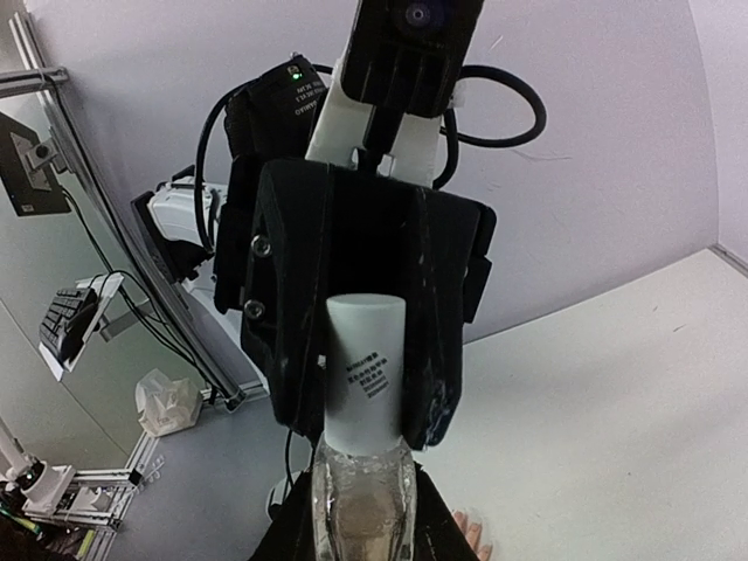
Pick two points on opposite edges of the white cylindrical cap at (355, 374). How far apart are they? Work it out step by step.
True size ≈ 1.4 cm
Opposite edges: (327, 374), (400, 375)
Apparent size = √((400 − 327)² + (375 − 374)²) = 73 px
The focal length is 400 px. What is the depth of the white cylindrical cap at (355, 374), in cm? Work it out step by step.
Distance from the camera = focal length × true size / apparent size = 400 × 1.4 / 73 = 7.7 cm
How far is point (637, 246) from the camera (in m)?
0.63
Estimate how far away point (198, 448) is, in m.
0.73
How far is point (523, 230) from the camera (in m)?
0.64
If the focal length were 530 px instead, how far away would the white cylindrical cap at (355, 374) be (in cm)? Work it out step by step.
Distance from the camera = focal length × true size / apparent size = 530 × 1.4 / 73 = 10.2 cm
